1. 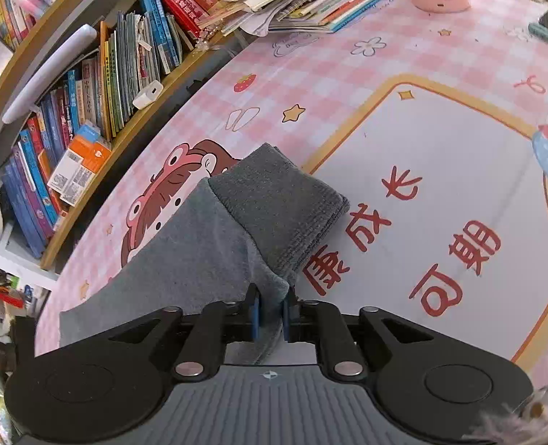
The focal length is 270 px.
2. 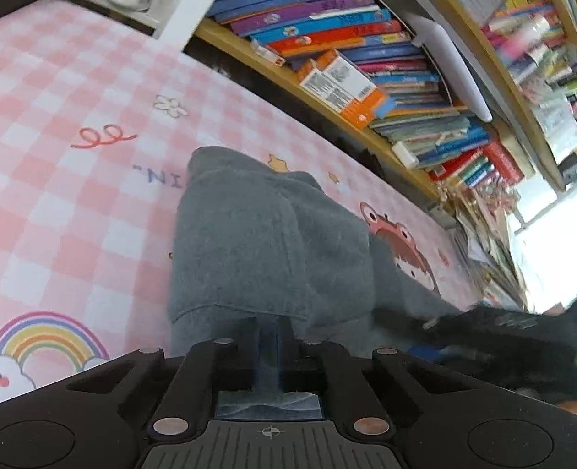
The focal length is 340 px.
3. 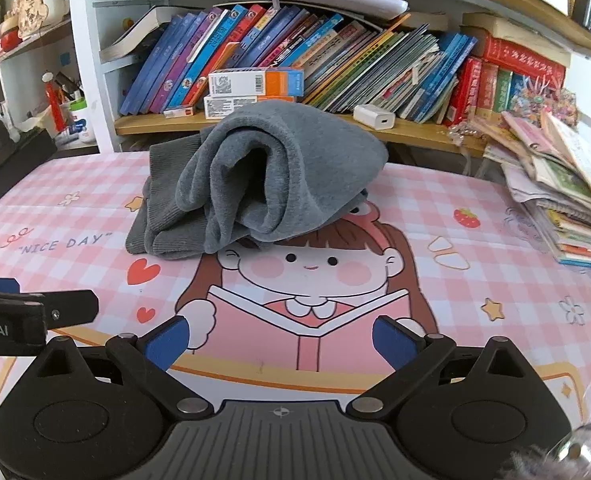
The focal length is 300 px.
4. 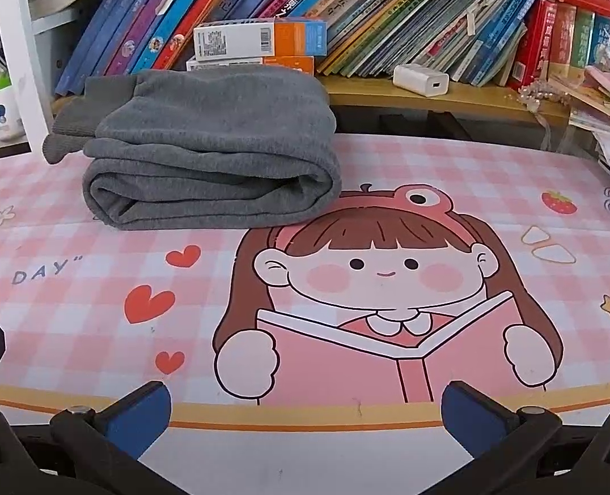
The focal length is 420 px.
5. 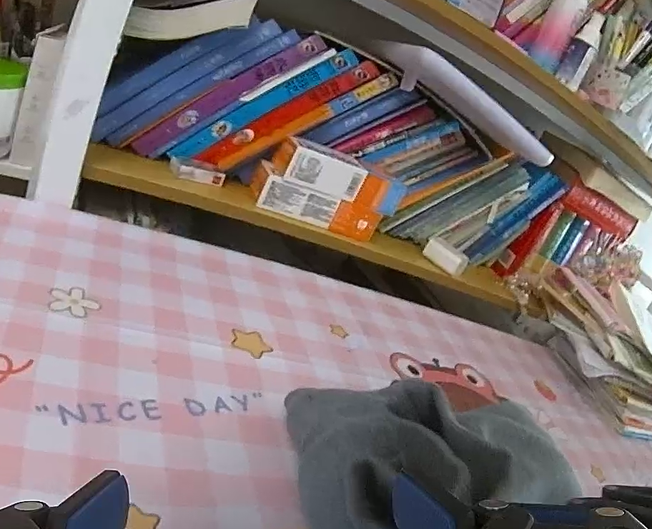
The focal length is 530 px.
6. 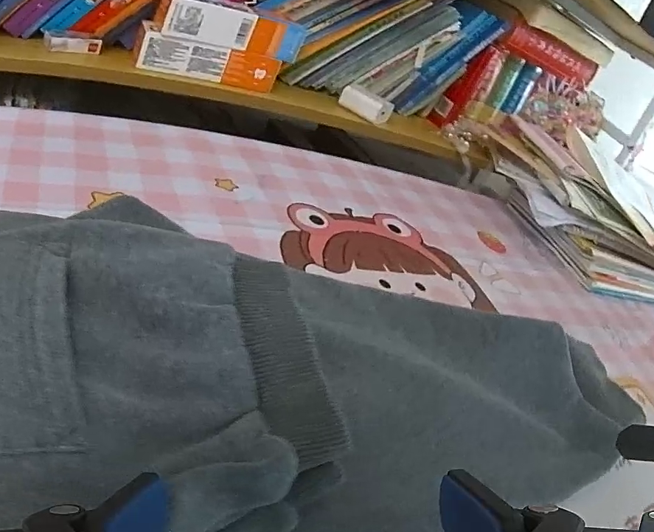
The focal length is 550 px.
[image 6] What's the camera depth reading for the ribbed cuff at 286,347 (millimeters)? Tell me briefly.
215 mm or so.

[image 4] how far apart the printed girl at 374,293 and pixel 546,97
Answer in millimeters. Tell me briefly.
About 396 mm apart.

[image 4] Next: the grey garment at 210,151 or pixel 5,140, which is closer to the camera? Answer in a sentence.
The closer one is the grey garment at 210,151.

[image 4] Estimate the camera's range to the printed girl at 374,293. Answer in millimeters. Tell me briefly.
Maybe 255 mm.

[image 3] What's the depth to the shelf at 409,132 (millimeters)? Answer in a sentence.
The depth is 421 mm.

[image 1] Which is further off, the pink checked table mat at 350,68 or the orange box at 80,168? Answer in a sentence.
It would be the orange box.

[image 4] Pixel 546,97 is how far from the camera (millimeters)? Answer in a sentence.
The depth is 451 mm.

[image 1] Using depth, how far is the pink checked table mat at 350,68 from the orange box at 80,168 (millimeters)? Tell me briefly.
About 478 mm apart.

